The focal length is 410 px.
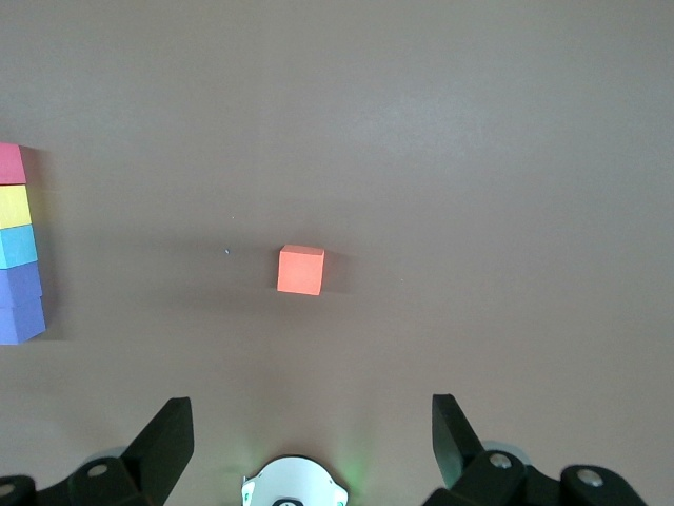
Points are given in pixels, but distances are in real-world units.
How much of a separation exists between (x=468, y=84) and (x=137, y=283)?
23.64 inches

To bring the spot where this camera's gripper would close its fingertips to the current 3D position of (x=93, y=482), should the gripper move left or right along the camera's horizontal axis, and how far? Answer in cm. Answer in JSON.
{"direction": "left", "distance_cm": 5.0}

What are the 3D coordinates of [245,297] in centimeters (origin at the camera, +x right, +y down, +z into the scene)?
(-15.3, 7.0, 66.5)

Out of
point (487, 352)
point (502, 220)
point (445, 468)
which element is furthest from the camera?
point (487, 352)

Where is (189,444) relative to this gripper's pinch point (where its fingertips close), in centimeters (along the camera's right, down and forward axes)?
(-4.4, 0.9, -1.7)

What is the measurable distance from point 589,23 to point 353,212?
0.425 m

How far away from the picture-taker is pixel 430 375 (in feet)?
2.243

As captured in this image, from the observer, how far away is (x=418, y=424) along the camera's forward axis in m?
0.703

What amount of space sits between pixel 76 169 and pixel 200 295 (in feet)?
0.898

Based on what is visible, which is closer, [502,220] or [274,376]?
[502,220]

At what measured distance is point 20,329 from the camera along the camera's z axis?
0.632 metres

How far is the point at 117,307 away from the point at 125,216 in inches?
6.09

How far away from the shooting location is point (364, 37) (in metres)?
0.580

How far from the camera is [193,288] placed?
664 millimetres

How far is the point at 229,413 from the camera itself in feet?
2.326

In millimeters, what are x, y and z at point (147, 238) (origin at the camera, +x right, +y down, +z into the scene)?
(-306, -25, 649)

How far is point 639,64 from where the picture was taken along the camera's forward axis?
0.576 m

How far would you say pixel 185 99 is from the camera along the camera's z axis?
1.982 feet

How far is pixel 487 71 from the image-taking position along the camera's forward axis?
58.4 centimetres

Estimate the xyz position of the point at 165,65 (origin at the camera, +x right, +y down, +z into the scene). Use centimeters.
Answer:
(-25.6, -27.8, 59.5)

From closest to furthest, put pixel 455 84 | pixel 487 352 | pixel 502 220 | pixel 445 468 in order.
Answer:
pixel 445 468, pixel 455 84, pixel 502 220, pixel 487 352

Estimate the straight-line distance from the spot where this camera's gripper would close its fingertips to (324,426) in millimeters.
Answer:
595

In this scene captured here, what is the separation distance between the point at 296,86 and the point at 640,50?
492 millimetres

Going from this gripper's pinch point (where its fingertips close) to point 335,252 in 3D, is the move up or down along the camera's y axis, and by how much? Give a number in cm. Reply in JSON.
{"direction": "up", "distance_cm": 6.3}

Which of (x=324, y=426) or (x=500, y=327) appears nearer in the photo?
(x=500, y=327)

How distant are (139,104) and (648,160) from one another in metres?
0.766
